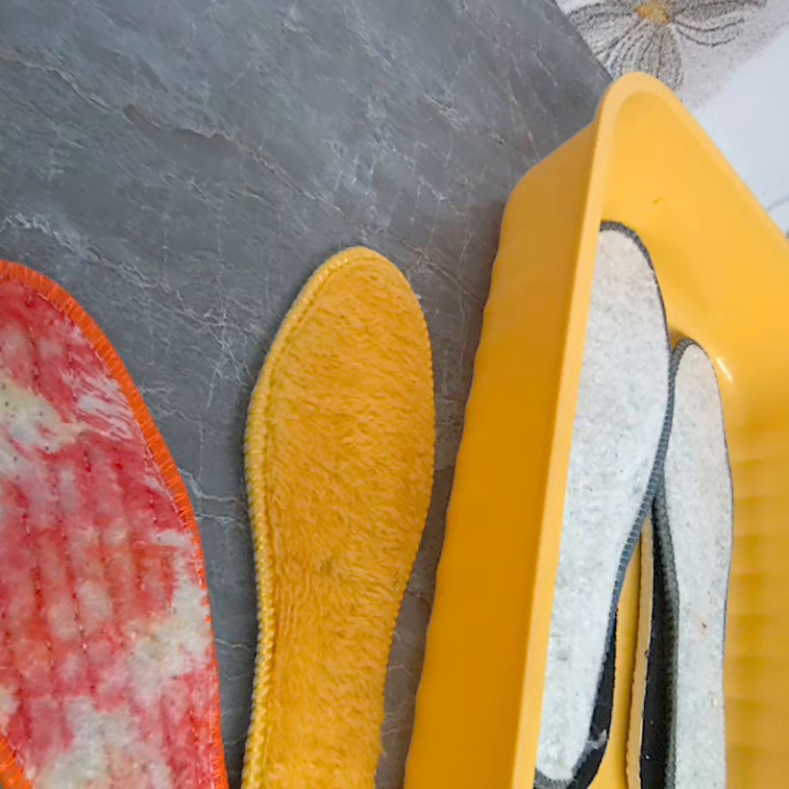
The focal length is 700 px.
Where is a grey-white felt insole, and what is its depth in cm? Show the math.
Pixel: (624, 367)
Endpoints: (574, 781), (642, 246)
Apparent size = sqrt((642 - 574)**2 + (781 - 246)**2) = 539 px
Real size ~ 24.4 cm
Distance = focal length * real size / apparent size = 700 * 24.4 / 539 = 31.7 cm
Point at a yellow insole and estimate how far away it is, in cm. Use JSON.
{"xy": [340, 423], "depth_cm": 24.5}
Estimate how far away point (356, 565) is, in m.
0.240
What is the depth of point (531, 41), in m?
0.364
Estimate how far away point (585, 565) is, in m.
0.293
